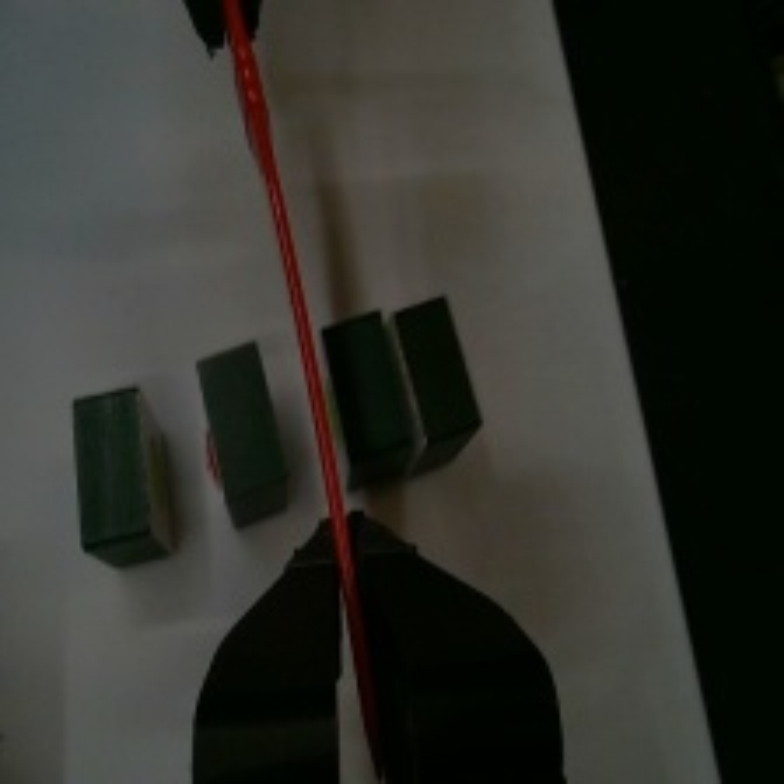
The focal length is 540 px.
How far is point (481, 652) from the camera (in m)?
0.078
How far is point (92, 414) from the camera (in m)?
0.161
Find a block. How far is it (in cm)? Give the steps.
Location: (239, 404)
Opposite edges: (215, 442), (273, 428)
Apparent size = √((273 − 215)² + (442 − 428)²) = 60 px
Real size ≈ 1.8 cm
Distance from the camera = focal length × real size ÷ apparent size = 540 × 1.8 ÷ 60 = 16.2 cm
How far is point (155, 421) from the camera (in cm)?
18.8
